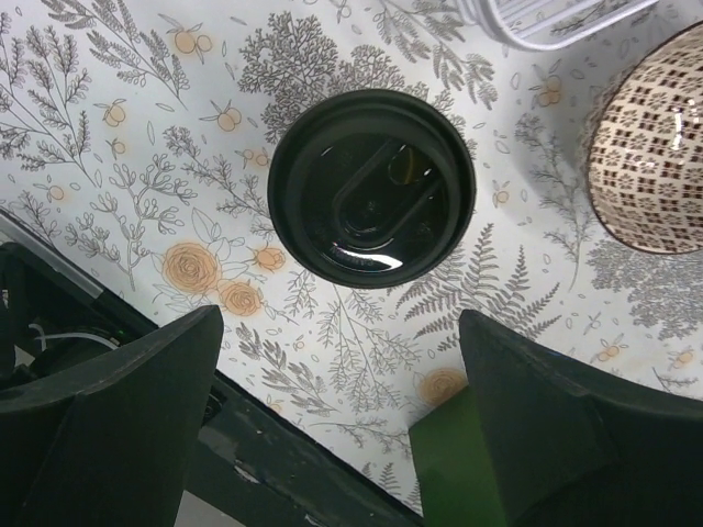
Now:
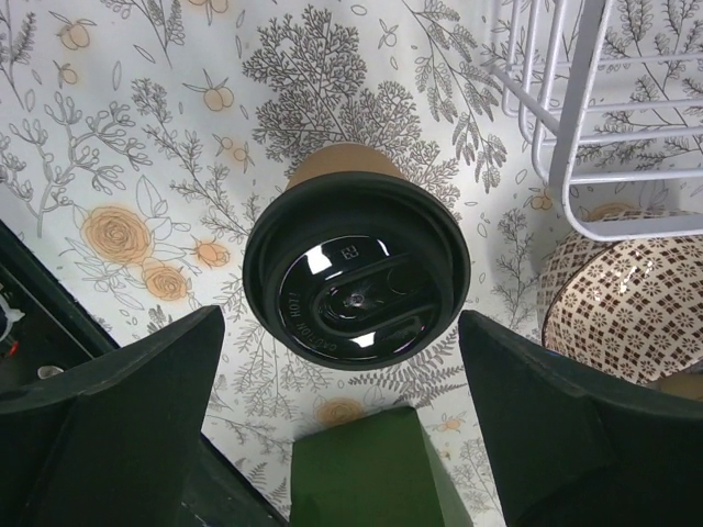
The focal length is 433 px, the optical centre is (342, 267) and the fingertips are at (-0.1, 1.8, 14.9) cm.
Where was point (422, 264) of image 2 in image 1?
[407, 141]
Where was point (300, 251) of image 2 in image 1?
[303, 175]
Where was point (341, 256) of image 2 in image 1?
[340, 166]
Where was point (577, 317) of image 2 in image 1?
[640, 196]
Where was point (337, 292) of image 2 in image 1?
[351, 204]
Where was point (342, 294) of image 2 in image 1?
[357, 206]
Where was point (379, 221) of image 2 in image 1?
[356, 121]
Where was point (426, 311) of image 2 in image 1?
[436, 190]
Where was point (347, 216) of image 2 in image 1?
[329, 129]
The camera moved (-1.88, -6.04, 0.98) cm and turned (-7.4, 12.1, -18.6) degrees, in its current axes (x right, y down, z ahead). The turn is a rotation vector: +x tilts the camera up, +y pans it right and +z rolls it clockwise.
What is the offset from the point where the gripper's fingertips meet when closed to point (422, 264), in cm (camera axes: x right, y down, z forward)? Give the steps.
In image 1: (407, 141)
Lens distortion: small
Without the rotation = (407, 141) rotated by (7.4, -12.1, 18.6) degrees = (364, 95)
Shift in y = 95 − 264 = -169 px
Pixels from centre = 95 − 267 = -172 px
Depth = (focal length × move down − pixels from centre × move ahead) ÷ shift = (433 × (-6.04) − (-172) × 0.98) ÷ (-169) = (-2615.32 − (-168.56)) ÷ (-169) = -2446.76 ÷ (-169) = 14.5 cm
Right of the camera = (x − centre x) × depth ÷ focal length = (422 − 342) × 14.5 ÷ 433 = 2.7 cm
Down from the camera = (y − centre y) × depth ÷ focal length = (264 − 267) × 14.5 ÷ 433 = -0.1 cm
From the fingertips = (right, down, depth) − fingertips = (2.7, -0.1, 14.5) − (-0.1, 1.8, 14.9) = (2.8, -1.9, -0.4) cm
Between the fingers? maybe
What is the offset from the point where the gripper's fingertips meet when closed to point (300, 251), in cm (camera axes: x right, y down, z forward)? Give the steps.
In image 1: (303, 175)
Lens distortion: small
Without the rotation = (303, 175) rotated by (7.4, -12.1, 18.6) degrees = (250, 87)
Shift in y = 87 − 251 = -164 px
Pixels from centre = 87 − 267 = -180 px
Depth = (focal length × move down − pixels from centre × move ahead) ÷ shift = (433 × (-6.04) − (-180) × 0.98) ÷ (-164) = (-2615.32 − (-176.4)) ÷ (-164) = -2438.92 ÷ (-164) = 14.9 cm
Right of the camera = (x − centre x) × depth ÷ focal length = (300 − 342) × 14.9 ÷ 433 = -1.4 cm
Down from the camera = (y − centre y) × depth ÷ focal length = (251 − 267) × 14.9 ÷ 433 = -0.6 cm
From the fingertips = (right, down, depth) − fingertips = (-1.4, -0.6, 14.9) − (-0.1, 1.8, 14.9) = (-1.3, -2.4, 0.0) cm
Between the fingers? no
